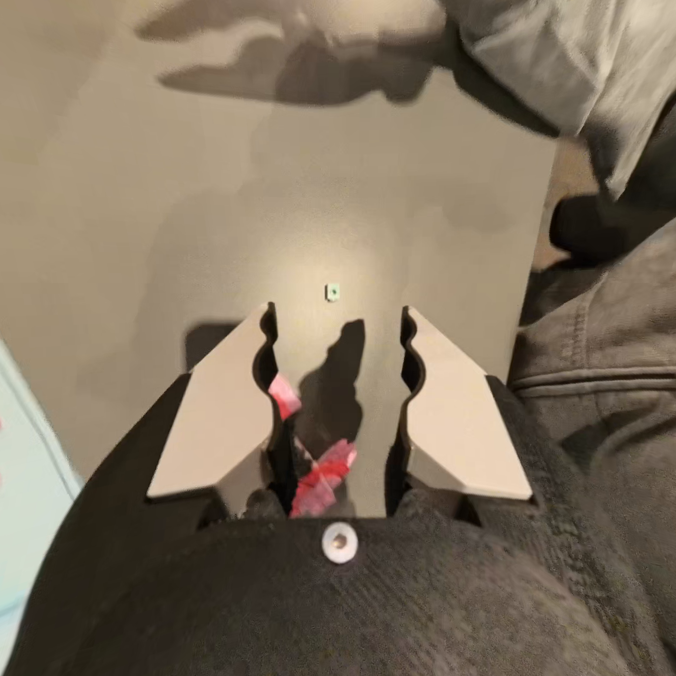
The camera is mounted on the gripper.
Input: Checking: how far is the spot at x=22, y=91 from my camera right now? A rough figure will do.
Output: About 7 inches.
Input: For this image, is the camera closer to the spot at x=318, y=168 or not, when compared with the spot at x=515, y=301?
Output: yes
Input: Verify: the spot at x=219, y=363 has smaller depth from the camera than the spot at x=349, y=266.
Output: yes
